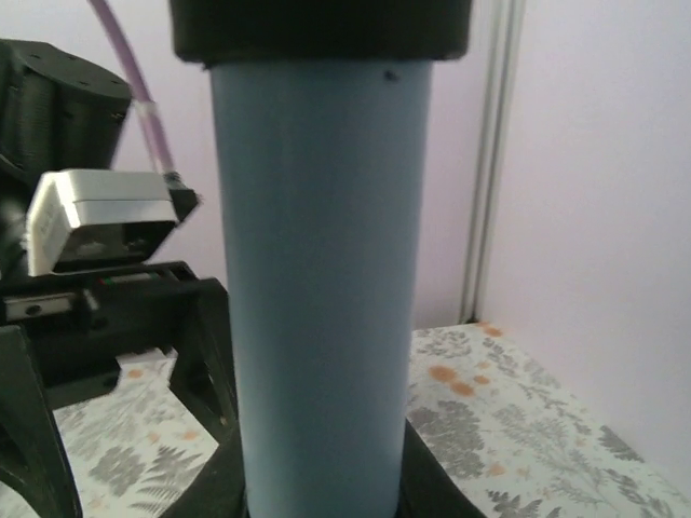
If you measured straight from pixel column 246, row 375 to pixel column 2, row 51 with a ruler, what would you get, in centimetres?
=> 25 centimetres.
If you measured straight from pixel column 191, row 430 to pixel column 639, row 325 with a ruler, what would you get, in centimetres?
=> 53 centimetres.
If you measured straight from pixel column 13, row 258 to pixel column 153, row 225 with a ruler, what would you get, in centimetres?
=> 10 centimetres.
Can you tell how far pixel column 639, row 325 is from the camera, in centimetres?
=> 53 centimetres.
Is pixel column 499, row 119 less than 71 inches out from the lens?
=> Yes.
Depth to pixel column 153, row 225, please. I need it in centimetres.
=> 18 centimetres.
